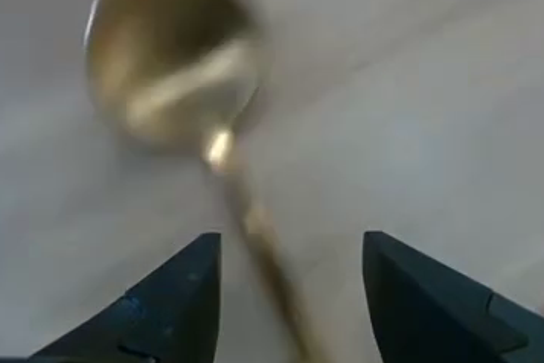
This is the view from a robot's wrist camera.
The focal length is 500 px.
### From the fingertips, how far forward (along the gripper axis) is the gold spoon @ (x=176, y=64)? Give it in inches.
0.8 in or so.

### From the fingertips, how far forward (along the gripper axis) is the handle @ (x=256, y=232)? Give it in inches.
0.6 in or so.

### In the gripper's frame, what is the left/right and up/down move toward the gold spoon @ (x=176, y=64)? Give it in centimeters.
The gripper should go 2.8 cm left and 3.9 cm up.

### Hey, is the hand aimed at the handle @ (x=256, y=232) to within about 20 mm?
Yes

